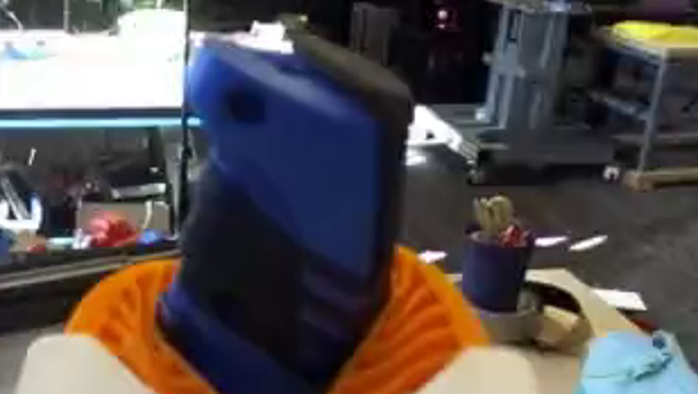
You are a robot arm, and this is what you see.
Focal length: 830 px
Looking through the camera, the surface at (567, 322) is about 0.9 m away.
Comparing the surface at (472, 14) and the surface at (73, 109), the smaller distance from the camera belongs to the surface at (73, 109).
Going straight from the surface at (73, 109) to the surface at (640, 184) covers 3.0 m.
The surface at (640, 189) sits 4.2 m from the camera.
As far as I can tell, the surface at (694, 177) is 4.3 m from the camera.
The surface at (640, 189) and the surface at (438, 141) sit about 1.0 m from each other.
The surface at (438, 141) appears at a camera distance of 4.6 m.
